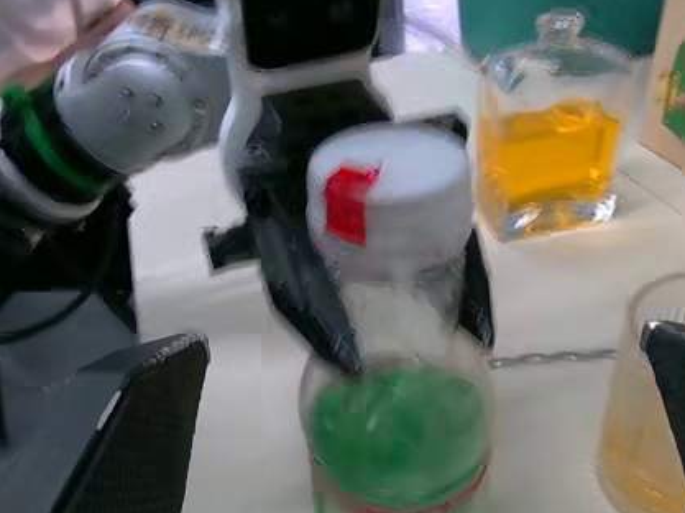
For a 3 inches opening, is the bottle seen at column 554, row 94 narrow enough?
No.

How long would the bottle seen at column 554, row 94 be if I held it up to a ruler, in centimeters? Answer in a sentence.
Judging from the image, the bottle seen at column 554, row 94 is about 14.3 centimeters long.

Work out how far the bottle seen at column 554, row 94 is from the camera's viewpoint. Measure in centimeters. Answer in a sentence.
The camera sees the bottle seen at column 554, row 94 at a depth of 40.6 centimeters.

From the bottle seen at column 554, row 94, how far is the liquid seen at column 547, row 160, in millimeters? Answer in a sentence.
The distance from the bottle seen at column 554, row 94 to the liquid seen at column 547, row 160 is 43 millimeters.

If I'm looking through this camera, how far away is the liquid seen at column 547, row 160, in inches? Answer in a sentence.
From where the picture was taken, the liquid seen at column 547, row 160 is about 16.8 inches away.

